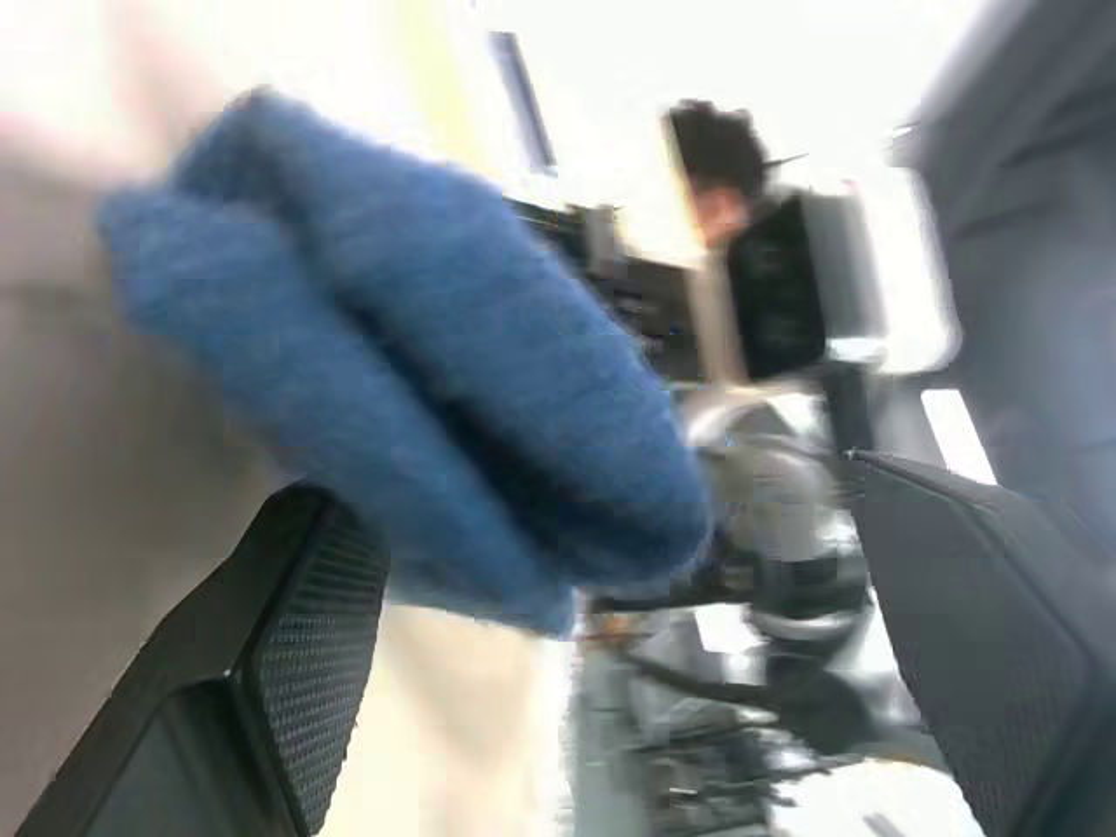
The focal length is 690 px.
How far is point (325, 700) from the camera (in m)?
0.07
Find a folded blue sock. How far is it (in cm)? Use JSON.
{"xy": [435, 384], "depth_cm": 7.4}
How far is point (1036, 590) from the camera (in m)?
0.06
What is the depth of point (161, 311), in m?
0.07
